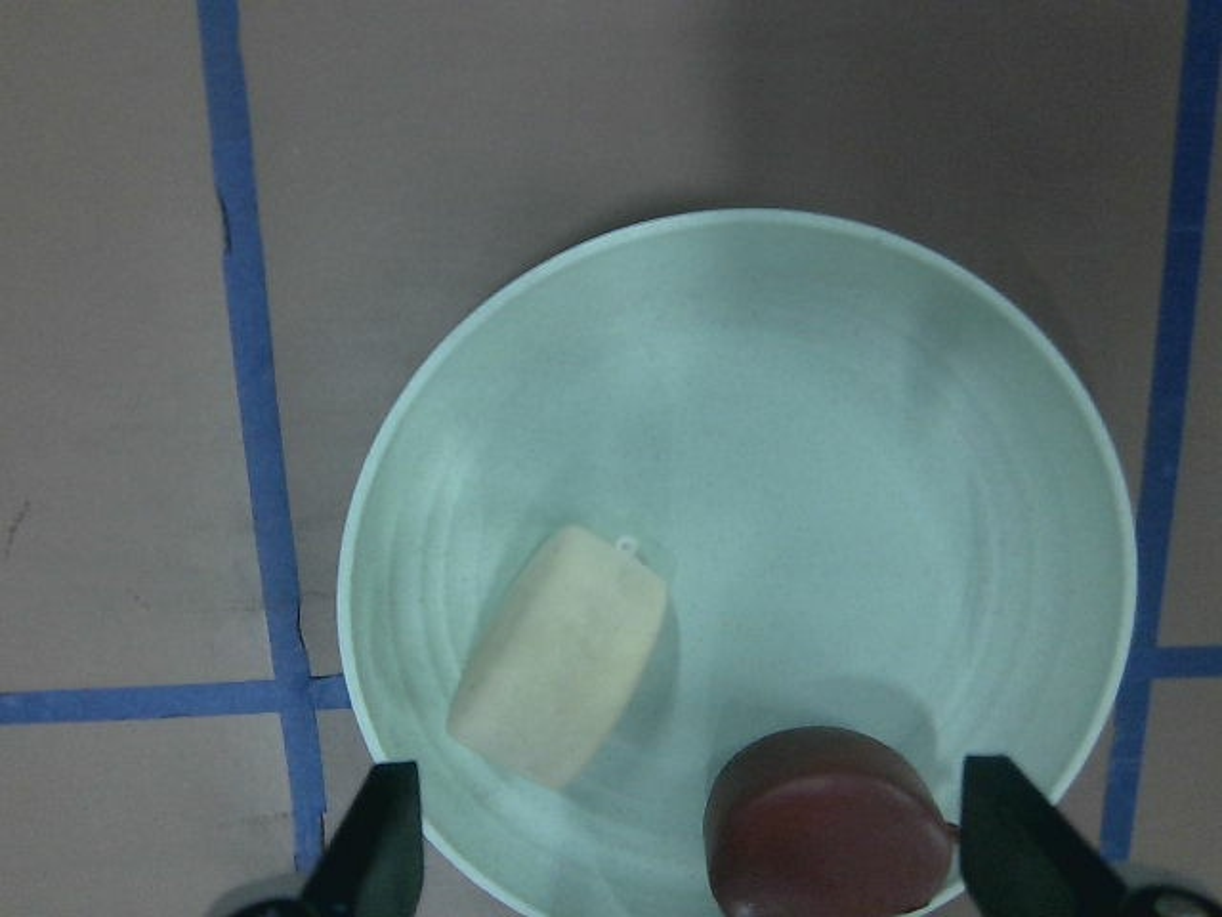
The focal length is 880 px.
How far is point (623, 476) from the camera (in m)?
0.235
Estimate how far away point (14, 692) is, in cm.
24.8
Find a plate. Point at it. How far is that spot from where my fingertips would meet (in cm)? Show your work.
Where the fingertips would meet: pixel (684, 778), depth ≈ 16.0 cm
Plate: pixel (860, 467), depth ≈ 23.7 cm
Forward = object depth - fingertip depth = 23.7 - 16.0 = 7.7 cm
Right of the fingertips ≈ 5.3 cm
Down from the fingertips ≈ -5.6 cm
Distance = √(forward² + right² + down²) = √(7.7² + 5.3² + (-5.6)²) = 10.9 cm
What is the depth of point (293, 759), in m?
0.254
